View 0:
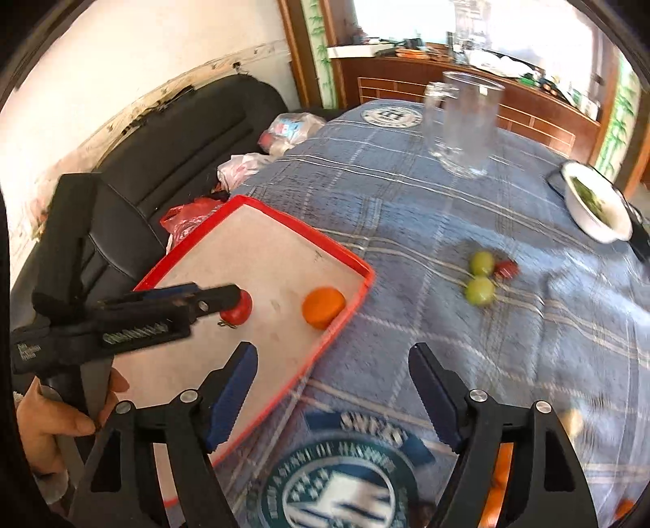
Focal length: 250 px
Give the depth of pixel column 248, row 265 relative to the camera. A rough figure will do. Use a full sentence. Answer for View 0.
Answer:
Looking through the camera, pixel column 248, row 265 is about 26 cm away.
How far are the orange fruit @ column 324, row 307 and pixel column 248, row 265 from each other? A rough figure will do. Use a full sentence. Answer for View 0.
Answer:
Going straight from the orange fruit @ column 324, row 307 to pixel column 248, row 265 covers 11 cm.
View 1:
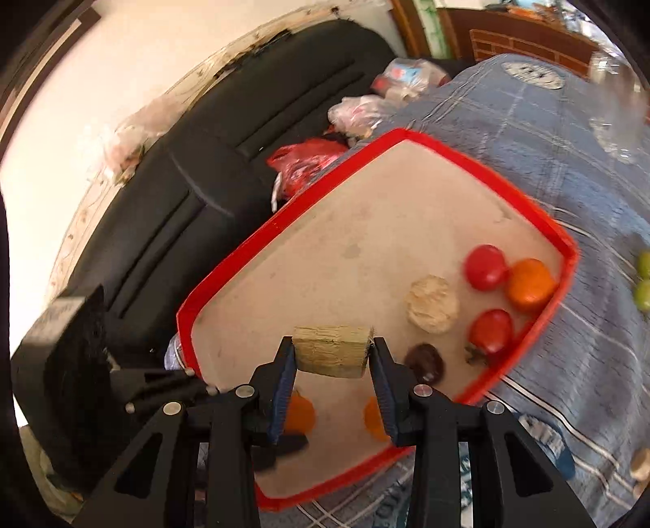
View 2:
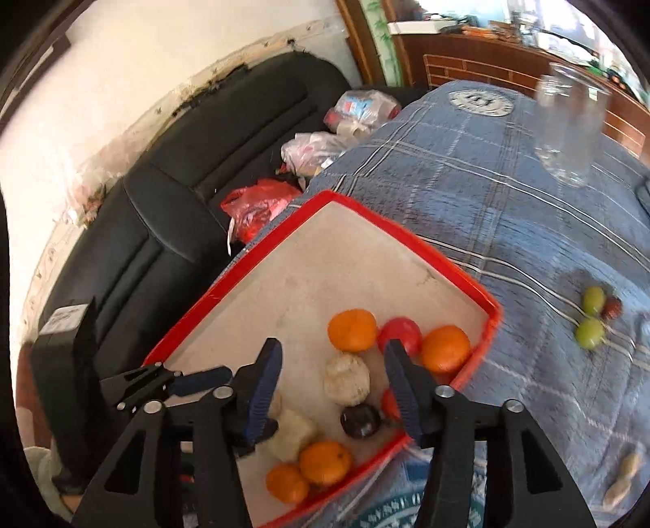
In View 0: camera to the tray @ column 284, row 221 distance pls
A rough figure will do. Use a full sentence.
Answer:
The tray @ column 284, row 221 lies at roughly 26 cm from the camera.
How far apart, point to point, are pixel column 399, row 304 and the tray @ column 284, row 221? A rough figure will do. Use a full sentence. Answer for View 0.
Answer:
A straight line from pixel column 399, row 304 to the tray @ column 284, row 221 would be 14 cm long.
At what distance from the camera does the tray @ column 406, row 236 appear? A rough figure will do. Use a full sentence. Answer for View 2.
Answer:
Along the camera's viewing axis, the tray @ column 406, row 236 is 19 cm out.
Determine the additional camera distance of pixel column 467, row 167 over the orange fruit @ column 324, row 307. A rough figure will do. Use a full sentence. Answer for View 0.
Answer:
Relative to the camera, pixel column 467, row 167 is deeper than the orange fruit @ column 324, row 307 by 10 cm.
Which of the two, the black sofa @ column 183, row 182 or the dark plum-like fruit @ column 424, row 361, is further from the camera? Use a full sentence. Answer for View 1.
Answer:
Of the black sofa @ column 183, row 182 and the dark plum-like fruit @ column 424, row 361, the one with the larger depth is the black sofa.
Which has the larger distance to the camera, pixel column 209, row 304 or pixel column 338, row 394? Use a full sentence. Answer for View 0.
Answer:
Comparing how far pixel column 209, row 304 and pixel column 338, row 394 are from the camera, the farther is pixel column 338, row 394.
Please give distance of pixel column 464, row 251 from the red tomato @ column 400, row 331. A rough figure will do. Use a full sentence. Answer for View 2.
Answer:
The distance from pixel column 464, row 251 to the red tomato @ column 400, row 331 is 11 cm.
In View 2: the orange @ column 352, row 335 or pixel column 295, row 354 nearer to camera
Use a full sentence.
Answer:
Comparing how far the orange @ column 352, row 335 and pixel column 295, row 354 are from the camera, the nearer is the orange @ column 352, row 335.
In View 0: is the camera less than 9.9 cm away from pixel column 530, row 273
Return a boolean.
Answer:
False
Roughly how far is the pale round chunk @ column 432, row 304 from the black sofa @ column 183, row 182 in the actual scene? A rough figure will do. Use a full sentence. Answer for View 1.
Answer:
The distance from the pale round chunk @ column 432, row 304 to the black sofa @ column 183, row 182 is 85 cm.
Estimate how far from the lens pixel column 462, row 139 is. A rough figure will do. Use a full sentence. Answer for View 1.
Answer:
Along the camera's viewing axis, pixel column 462, row 139 is 20 cm out.
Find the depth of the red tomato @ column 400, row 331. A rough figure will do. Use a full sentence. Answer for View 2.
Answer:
Measured from the camera, the red tomato @ column 400, row 331 is 16 cm away.
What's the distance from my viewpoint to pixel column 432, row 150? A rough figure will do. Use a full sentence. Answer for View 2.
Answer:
The camera sees pixel column 432, row 150 at a depth of 28 cm.
